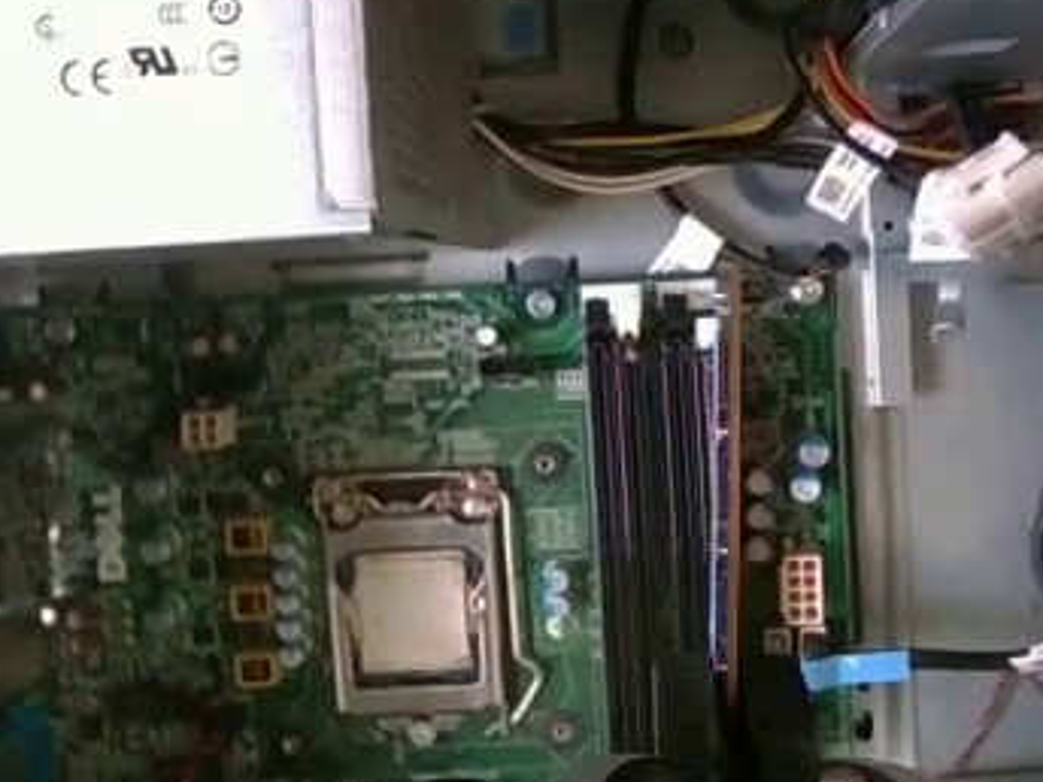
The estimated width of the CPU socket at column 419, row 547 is 5 cm.
